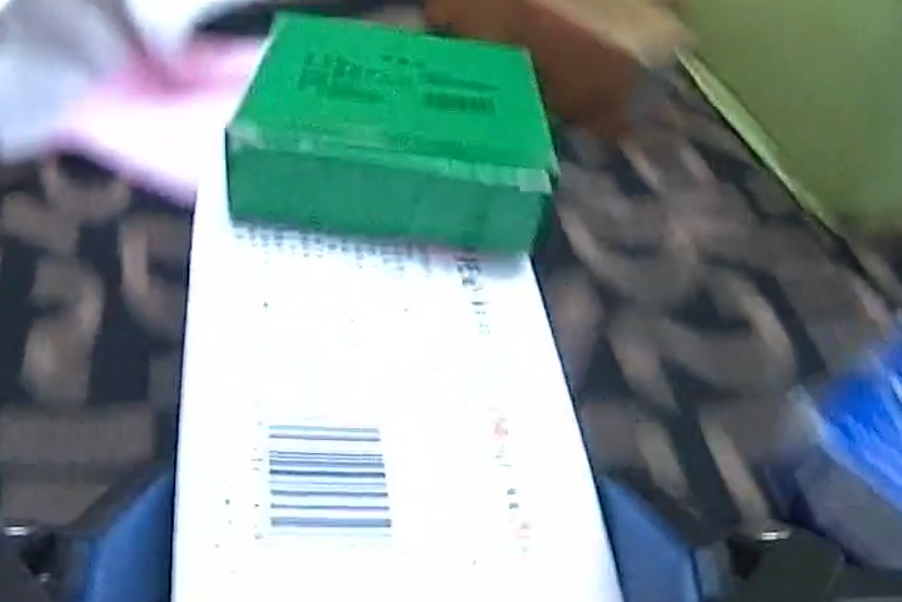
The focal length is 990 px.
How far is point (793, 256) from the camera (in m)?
0.229
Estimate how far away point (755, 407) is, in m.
0.192
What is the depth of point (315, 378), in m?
0.153
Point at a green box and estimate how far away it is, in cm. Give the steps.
Pixel: (357, 129)
Edge pixels: (237, 112), (554, 156)
Span in pixels = sqrt((554 - 237)^2 + (156 - 112)^2) = 320 px
Actual span ≈ 5.9 cm
Depth = focal length * actual span / span in pixels = 990 * 5.9 / 320 = 18.3 cm
